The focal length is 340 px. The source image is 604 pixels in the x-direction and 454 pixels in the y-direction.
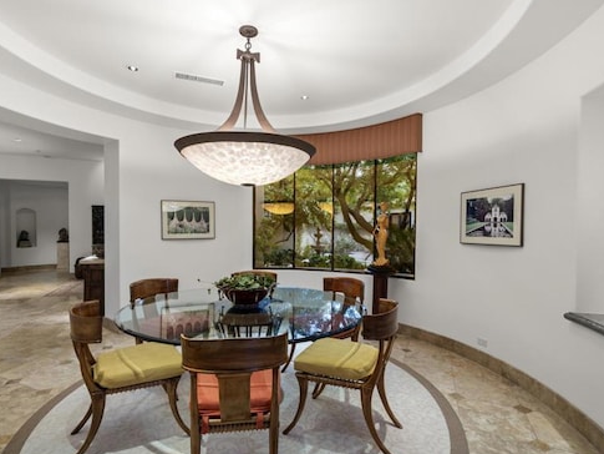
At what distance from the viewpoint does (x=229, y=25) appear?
9.17 ft

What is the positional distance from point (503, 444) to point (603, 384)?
0.75 metres

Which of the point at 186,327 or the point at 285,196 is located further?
the point at 285,196

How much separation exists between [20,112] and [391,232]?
4.63 m

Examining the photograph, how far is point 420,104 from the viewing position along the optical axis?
4.04 m

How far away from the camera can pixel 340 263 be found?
17.5ft

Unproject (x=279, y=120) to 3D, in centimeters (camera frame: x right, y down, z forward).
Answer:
(-34, -156, 503)

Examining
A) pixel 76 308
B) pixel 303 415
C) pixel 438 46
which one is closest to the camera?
pixel 76 308

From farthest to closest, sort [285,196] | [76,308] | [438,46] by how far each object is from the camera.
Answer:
[285,196]
[438,46]
[76,308]

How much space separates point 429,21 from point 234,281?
103 inches

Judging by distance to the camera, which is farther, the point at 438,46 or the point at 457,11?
the point at 438,46

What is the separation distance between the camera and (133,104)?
4.17 m

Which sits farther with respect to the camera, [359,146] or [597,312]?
[359,146]

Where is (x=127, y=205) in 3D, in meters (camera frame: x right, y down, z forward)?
(-2.41, -0.30, 4.60)

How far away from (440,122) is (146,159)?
3907mm

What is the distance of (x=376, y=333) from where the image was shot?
84.6 inches

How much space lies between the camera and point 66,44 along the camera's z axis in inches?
120

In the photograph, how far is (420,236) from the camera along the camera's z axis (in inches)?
174

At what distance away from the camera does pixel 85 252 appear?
907 centimetres

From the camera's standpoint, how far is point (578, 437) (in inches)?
93.5

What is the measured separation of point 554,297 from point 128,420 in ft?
11.4

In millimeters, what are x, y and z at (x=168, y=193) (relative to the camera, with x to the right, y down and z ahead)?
(-1959, -479, 4920)

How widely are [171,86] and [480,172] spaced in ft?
11.8
